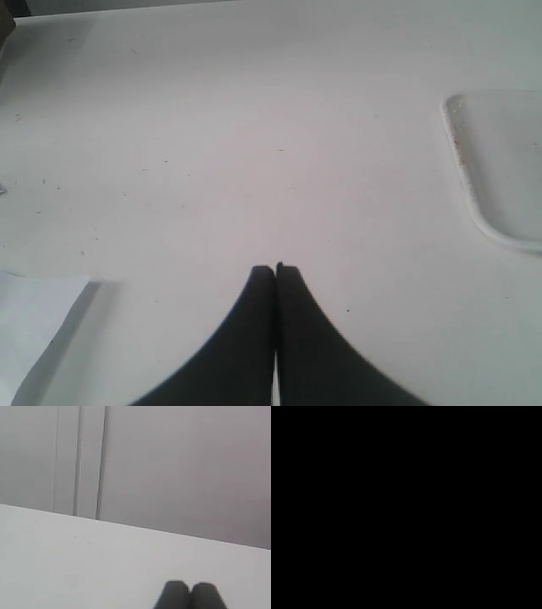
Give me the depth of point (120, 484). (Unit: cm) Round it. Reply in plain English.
The scene depth at point (120, 484) is 115 cm.

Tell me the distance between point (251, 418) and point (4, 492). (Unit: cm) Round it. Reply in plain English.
The Euclidean distance from point (251, 418) to point (4, 492) measures 68 cm.

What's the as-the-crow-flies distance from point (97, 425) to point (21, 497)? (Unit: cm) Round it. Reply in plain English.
The real-world distance between point (97, 425) and point (21, 497) is approximately 31 cm.

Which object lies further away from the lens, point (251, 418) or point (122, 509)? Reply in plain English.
In terms of distance to the camera, between point (251, 418) and point (122, 509) the larger belongs to point (122, 509).

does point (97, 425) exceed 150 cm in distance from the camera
No

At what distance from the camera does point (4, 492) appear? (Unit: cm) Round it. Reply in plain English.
The camera sees point (4, 492) at a depth of 124 cm.

